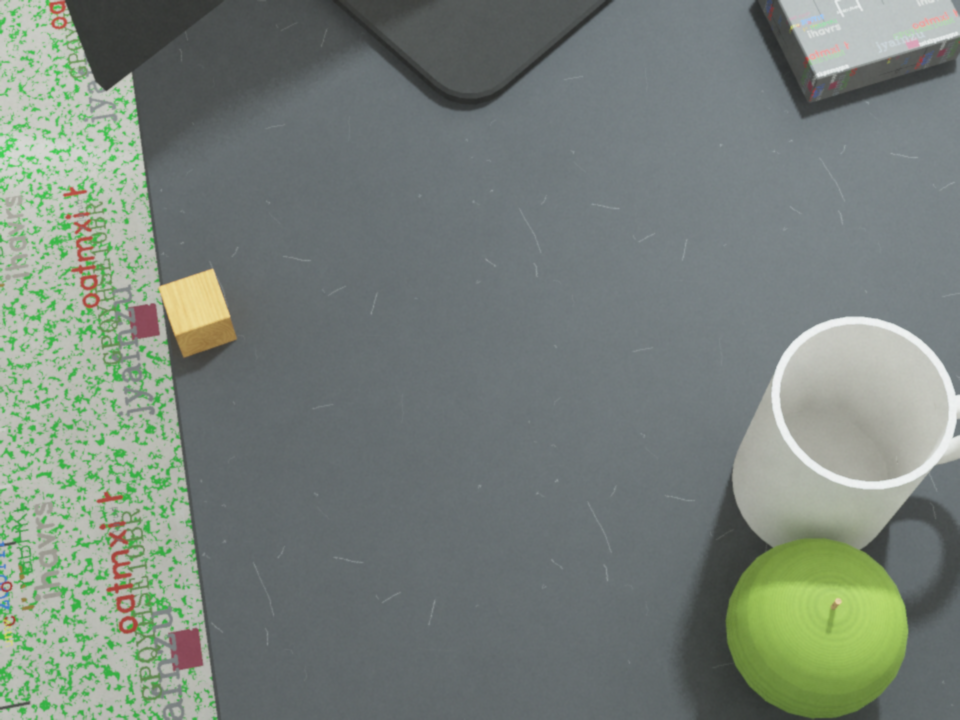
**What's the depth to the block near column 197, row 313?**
79.9 cm

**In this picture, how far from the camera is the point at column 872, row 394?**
76.9 cm

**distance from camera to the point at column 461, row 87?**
87.2 cm

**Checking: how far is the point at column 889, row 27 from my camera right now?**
87.2 cm

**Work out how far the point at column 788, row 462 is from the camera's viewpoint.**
69.9 cm

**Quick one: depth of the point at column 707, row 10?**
90.5 cm

